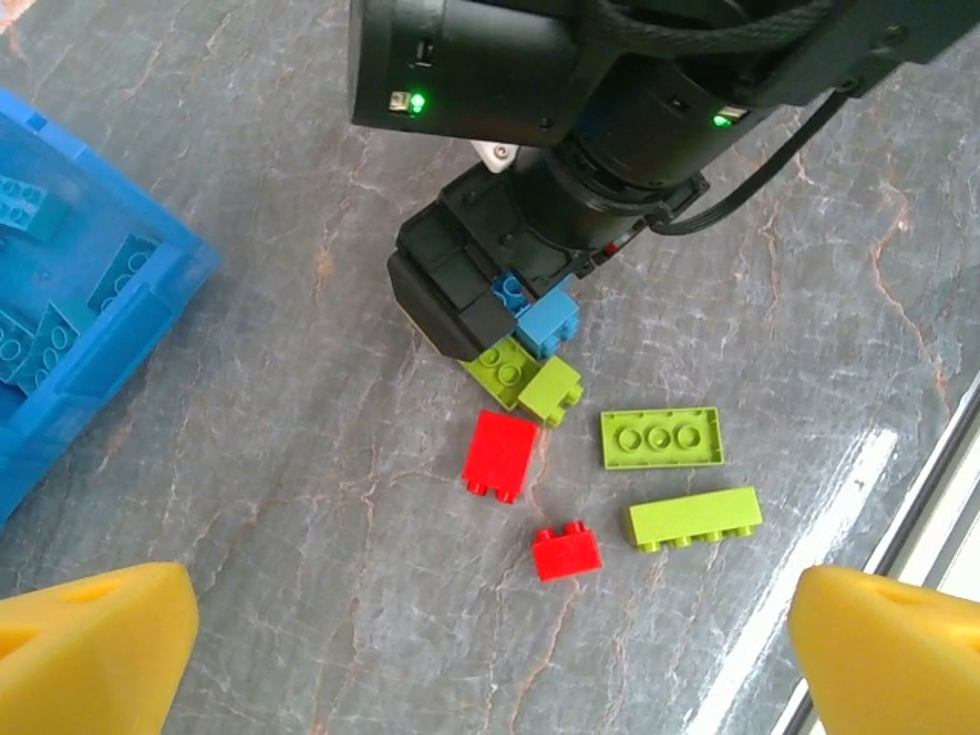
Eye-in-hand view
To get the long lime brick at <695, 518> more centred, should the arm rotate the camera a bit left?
No.

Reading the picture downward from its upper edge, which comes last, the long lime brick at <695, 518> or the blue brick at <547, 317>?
The long lime brick.

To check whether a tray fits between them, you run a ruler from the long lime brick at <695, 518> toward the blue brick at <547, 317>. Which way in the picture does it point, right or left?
Left.

